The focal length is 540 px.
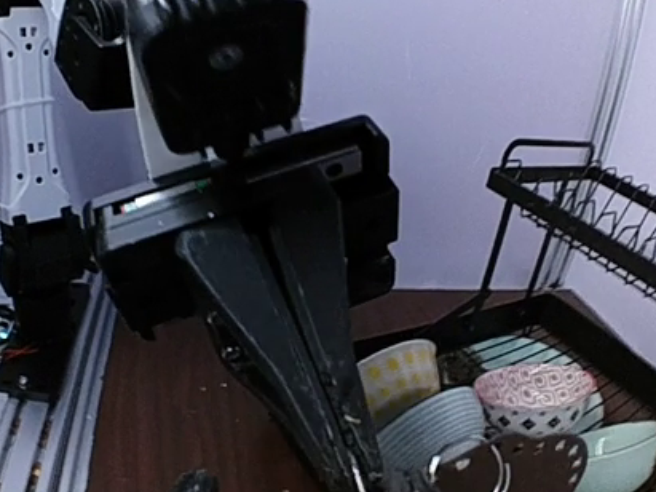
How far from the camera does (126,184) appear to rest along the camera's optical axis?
66.3cm

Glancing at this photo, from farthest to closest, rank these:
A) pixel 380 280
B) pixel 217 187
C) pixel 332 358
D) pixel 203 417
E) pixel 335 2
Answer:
pixel 335 2
pixel 203 417
pixel 380 280
pixel 217 187
pixel 332 358

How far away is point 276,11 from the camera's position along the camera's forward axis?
9.5 cm

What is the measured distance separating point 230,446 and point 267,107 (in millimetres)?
401

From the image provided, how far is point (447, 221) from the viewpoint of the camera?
81.2 centimetres

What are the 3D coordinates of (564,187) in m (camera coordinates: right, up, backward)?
(0.262, 0.061, -0.560)

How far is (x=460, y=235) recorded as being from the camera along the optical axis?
0.829m

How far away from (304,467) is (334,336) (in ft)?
1.173

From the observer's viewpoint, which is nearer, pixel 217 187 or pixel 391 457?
pixel 217 187

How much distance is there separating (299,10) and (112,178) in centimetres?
62.0

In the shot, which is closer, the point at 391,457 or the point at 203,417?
the point at 391,457

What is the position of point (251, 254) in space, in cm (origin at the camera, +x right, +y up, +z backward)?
(-2.0, -0.2, -14.3)

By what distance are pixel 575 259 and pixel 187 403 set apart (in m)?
0.682

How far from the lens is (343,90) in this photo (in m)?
0.686

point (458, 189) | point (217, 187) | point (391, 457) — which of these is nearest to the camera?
point (217, 187)

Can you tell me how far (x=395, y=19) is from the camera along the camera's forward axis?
657 mm

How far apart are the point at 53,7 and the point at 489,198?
26.87 inches

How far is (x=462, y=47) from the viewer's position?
69.4 cm

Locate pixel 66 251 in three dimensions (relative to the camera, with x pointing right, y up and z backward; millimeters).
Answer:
(-240, -8, -460)

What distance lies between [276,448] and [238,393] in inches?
3.03

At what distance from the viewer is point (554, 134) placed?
790 millimetres

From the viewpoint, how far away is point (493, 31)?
2.273 ft

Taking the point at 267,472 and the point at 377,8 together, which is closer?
the point at 267,472
